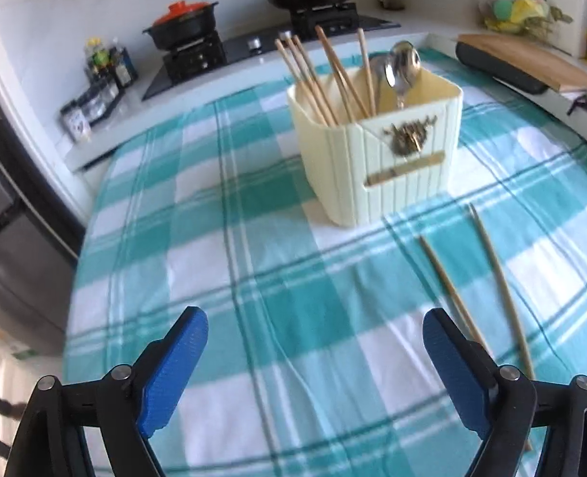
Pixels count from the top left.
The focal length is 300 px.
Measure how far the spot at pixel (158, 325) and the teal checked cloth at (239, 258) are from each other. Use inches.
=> 4.7
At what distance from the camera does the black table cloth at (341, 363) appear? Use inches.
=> Not visible
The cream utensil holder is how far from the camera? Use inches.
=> 9.7
